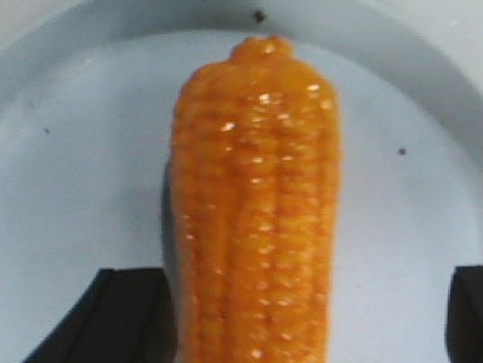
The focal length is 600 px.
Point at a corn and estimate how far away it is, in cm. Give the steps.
Position in the image: (255, 153)
Endpoints: (177, 247), (330, 247)
Apparent span = 330 - 177 = 153 px
Physical span ≈ 3.8 cm
Distance from the camera = focal length * physical span / apparent span = 600 * 3.8 / 153 = 14.9 cm
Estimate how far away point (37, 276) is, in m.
0.173
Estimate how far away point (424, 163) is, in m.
0.188
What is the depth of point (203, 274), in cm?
14.2
